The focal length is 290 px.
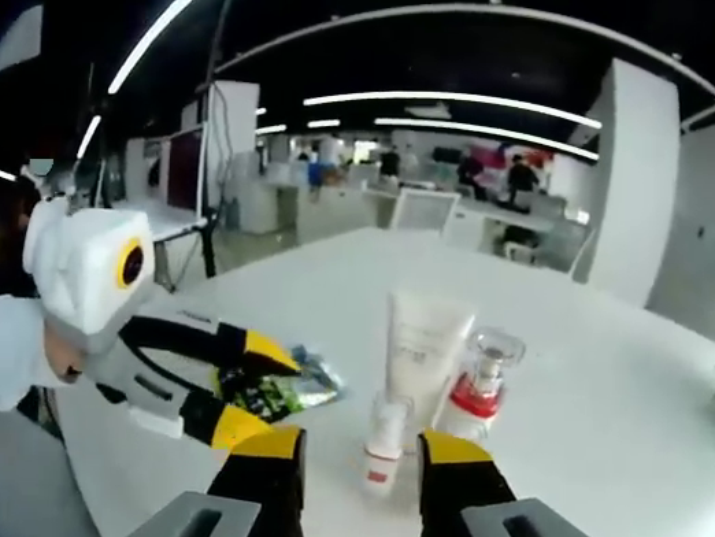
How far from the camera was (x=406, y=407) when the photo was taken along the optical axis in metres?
0.174

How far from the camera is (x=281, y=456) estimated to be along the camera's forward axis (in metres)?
0.075

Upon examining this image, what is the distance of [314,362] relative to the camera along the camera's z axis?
0.389 m

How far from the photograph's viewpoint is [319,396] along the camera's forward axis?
326 millimetres

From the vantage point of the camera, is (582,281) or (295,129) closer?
(582,281)

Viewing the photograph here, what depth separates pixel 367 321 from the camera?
0.507 meters

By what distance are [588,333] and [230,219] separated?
3813 mm

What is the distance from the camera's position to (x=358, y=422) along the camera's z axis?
11.49 inches

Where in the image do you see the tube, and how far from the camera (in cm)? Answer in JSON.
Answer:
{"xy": [423, 347], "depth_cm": 19.0}

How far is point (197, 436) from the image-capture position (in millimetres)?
117

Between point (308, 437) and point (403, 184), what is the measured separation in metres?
2.716

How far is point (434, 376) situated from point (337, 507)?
0.153 metres

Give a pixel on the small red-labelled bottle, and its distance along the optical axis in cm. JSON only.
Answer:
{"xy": [385, 445], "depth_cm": 16.9}

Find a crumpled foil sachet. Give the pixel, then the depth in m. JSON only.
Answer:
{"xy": [296, 384], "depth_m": 0.344}

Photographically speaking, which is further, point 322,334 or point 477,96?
point 477,96

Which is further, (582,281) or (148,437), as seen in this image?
(582,281)

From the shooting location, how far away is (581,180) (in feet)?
11.664

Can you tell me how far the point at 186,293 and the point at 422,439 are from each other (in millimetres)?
625

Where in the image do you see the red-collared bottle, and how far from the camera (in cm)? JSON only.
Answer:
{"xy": [478, 384], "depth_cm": 17.1}

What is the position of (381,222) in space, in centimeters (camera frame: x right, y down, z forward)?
(22.5, -43.5, 271.8)

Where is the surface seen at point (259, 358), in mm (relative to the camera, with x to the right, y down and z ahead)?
(-69, 62, 189)
